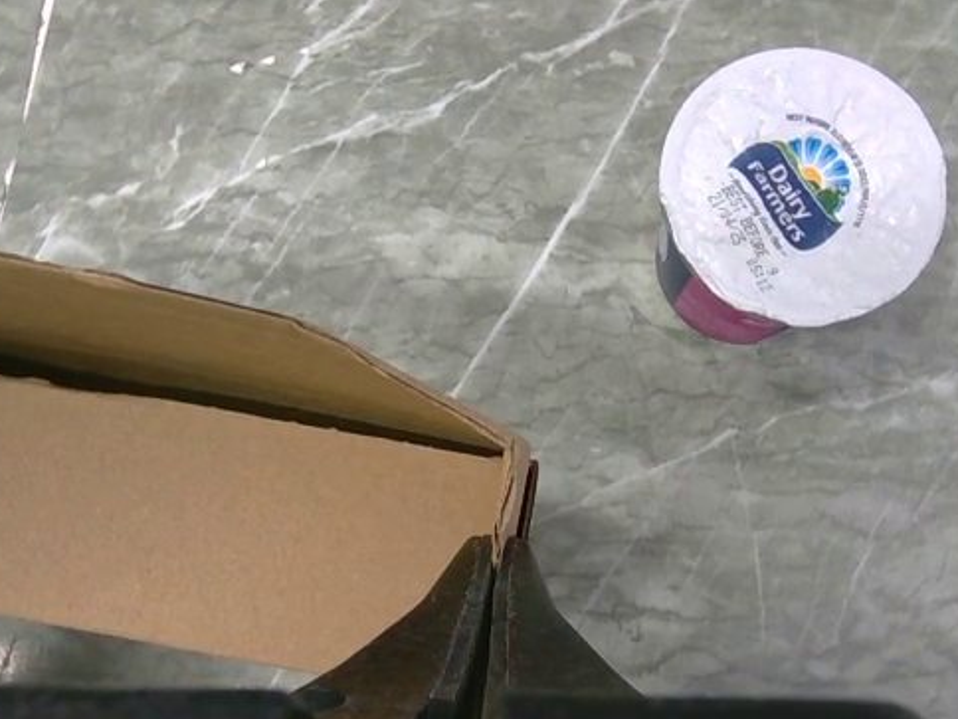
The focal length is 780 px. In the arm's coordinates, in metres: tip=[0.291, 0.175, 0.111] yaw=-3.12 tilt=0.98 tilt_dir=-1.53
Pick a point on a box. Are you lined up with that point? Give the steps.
Box: pixel (115, 456)
Going straight down, the gripper lands at: (518, 552)
Offset right in the picture: about -0.079 m
Offset up in the picture: about 0.021 m
Picture right, in the arm's axes = (cos(yaw), sin(yaw)) = (cos(-3.12), sin(-3.12)) = (-1.000, -0.022)
Picture up, in the arm's axes = (-sin(yaw), cos(yaw)) = (0.022, -1.000)
Move = offset right * picture right + offset up * picture up = -0.079 * (-1.000, -0.022) + 0.021 * (0.022, -1.000) = (0.079, -0.019) m
Goal = tip + move = (0.291, 0.175) + (0.079, -0.019) = (0.370, 0.156) m
Distance to move = sqrt(0.079^2 + (-0.019)^2) = 0.081 m
Lined up (within 0.02 m)? 0.081 >= 0.02, so no
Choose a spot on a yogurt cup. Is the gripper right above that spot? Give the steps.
Yogurt cup: pixel (800, 171)
Going straight down, the gripper lands at: (518, 552)
Offset right in the picture: about 0.075 m
Offset up in the picture: about 0.098 m
Picture right, in the arm's axes = (cos(yaw), sin(yaw)) = (cos(-3.12), sin(-3.12)) = (-1.000, -0.022)
Picture up, in the arm's axes = (-sin(yaw), cos(yaw)) = (0.022, -1.000)
Move = offset right * picture right + offset up * picture up = 0.075 * (-1.000, -0.022) + 0.098 * (0.022, -1.000) = (-0.073, -0.100) m
Goal = tip + move = (0.291, 0.175) + (-0.073, -0.100) = (0.218, 0.075) m
Distance to move = sqrt((-0.073)^2 + (-0.100)^2) = 0.124 m
Lined up (within 0.02 m)? 0.124 >= 0.02, so no
